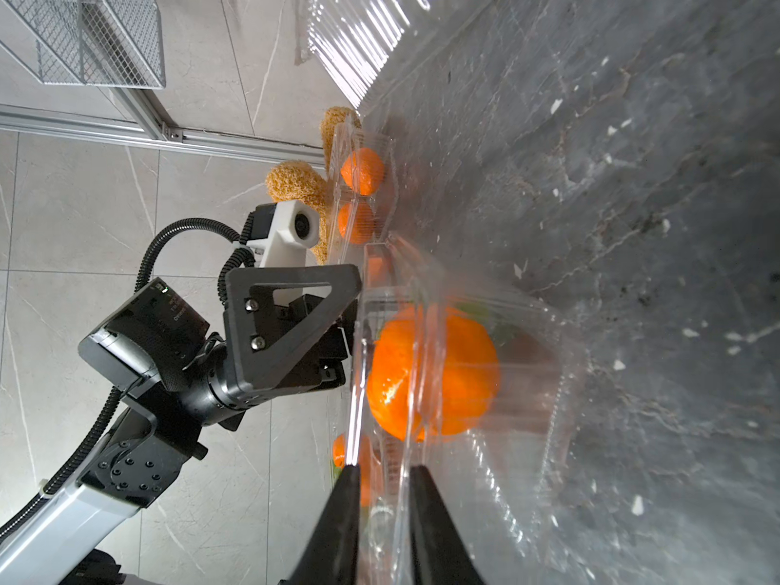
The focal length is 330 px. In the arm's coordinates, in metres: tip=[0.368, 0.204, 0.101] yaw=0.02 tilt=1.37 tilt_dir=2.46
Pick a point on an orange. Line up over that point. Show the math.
Orange: at (363, 167)
Going straight down, the gripper lands at: (629, 462)
Offset right in the picture ≈ -0.273 m
Offset up in the picture ≈ 0.270 m
Picture right, in the arm's axes = (cos(yaw), sin(yaw)) = (cos(0.02), sin(0.02)) = (1.000, 0.020)
Picture up, in the arm's axes = (-sin(yaw), cos(yaw)) = (-0.020, 1.000)
Move = offset right · picture right + offset up · picture up = -0.273 · (1.000, 0.020) + 0.270 · (-0.020, 1.000) = (-0.278, 0.265) m
Goal = tip + move = (0.368, 0.204) + (-0.278, 0.265) = (0.090, 0.469) m
Distance to move = √((-0.278)² + 0.265²) = 0.384 m
Lined up to begin with (within 0.02 m)? 0.384 ≥ 0.02, so no
